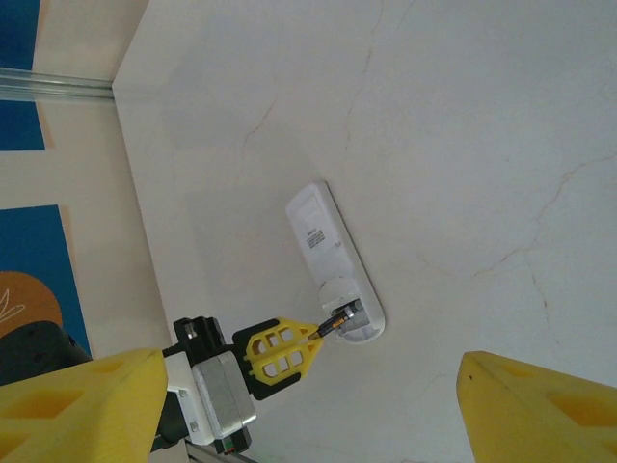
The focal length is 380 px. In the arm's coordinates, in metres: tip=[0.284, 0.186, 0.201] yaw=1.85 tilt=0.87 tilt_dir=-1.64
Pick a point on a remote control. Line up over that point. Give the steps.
Remote control: pixel (326, 241)
Going straight down, the gripper lands at: (554, 247)
Gap right in the picture ~ -0.170 m
Gap up in the picture ~ -0.025 m
Picture right, in the arm's axes = (cos(yaw), sin(yaw)) = (cos(1.85), sin(1.85)) = (-0.276, 0.961)
Picture up, in the arm's axes = (-sin(yaw), cos(yaw)) = (-0.961, -0.276)
Move = gap right * picture right + gap up * picture up = -0.170 * (-0.276, 0.961) + (-0.025) * (-0.961, -0.276) = (0.071, -0.156) m
Goal = tip + move = (0.284, 0.186) + (0.071, -0.156) = (0.355, 0.030) m
Length of the move = sqrt(0.071**2 + (-0.156)**2) = 0.171 m
Lined up before moving (within 0.02 m)? 0.171 >= 0.02, so no
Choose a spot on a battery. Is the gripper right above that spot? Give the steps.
Battery: pixel (337, 319)
Going straight down, the gripper lands at: (554, 247)
Gap right in the picture ~ -0.138 m
Gap up in the picture ~ -0.083 m
Picture right, in the arm's axes = (cos(yaw), sin(yaw)) = (cos(1.85), sin(1.85)) = (-0.276, 0.961)
Picture up, in the arm's axes = (-sin(yaw), cos(yaw)) = (-0.961, -0.276)
Move = gap right * picture right + gap up * picture up = -0.138 * (-0.276, 0.961) + (-0.083) * (-0.961, -0.276) = (0.118, -0.110) m
Goal = tip + move = (0.284, 0.186) + (0.118, -0.110) = (0.402, 0.076) m
Length of the move = sqrt(0.118**2 + (-0.110)**2) = 0.161 m
Lined up (within 0.02 m)? 0.161 >= 0.02, so no
